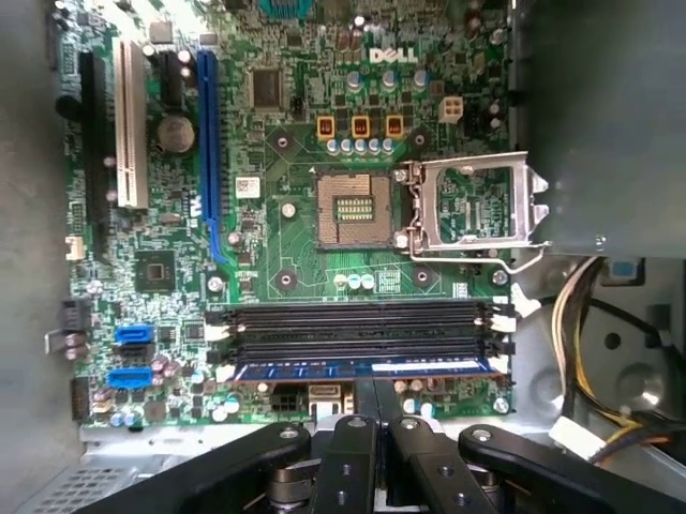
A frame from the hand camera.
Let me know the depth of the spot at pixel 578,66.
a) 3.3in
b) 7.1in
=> b
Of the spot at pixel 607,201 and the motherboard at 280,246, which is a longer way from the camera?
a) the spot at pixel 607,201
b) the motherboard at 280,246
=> b
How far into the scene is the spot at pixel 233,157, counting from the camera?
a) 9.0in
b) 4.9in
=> a
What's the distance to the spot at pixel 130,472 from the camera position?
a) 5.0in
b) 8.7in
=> b
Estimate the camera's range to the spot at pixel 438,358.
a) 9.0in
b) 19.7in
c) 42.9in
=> a
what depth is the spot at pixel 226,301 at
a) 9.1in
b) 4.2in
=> a
